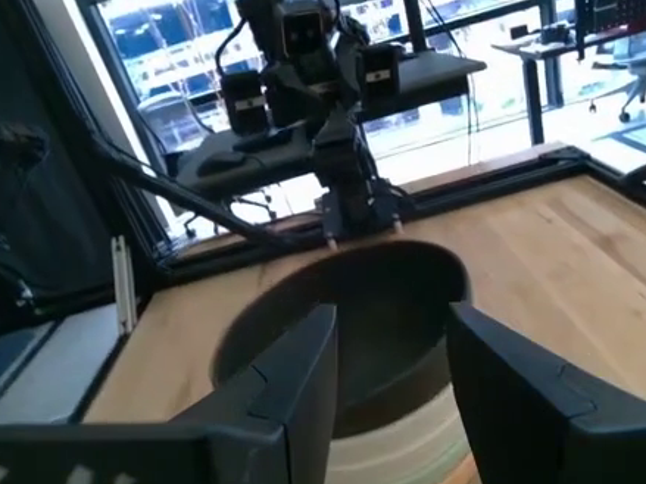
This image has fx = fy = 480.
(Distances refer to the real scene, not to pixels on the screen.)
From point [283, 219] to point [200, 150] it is 58.3 centimeters.
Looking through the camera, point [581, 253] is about 56.2 centimeters away.
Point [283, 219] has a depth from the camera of 89.1 centimeters.
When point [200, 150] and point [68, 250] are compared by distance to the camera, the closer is point [200, 150].
